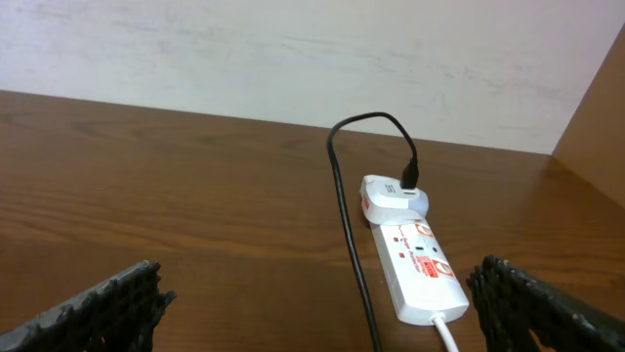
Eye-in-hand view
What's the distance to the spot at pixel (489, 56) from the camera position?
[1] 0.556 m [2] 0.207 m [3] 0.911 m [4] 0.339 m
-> 1
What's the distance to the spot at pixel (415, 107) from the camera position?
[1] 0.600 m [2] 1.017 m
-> 1
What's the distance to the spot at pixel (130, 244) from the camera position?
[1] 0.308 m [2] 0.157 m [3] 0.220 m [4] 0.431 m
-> 1
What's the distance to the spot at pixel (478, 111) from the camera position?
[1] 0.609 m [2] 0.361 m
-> 1
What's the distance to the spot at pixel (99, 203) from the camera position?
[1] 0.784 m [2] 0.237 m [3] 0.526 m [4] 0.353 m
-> 4
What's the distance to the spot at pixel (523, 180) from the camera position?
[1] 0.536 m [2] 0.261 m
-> 1
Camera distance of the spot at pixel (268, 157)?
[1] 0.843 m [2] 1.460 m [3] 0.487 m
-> 3
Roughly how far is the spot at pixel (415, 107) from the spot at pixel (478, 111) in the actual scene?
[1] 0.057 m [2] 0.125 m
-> 2
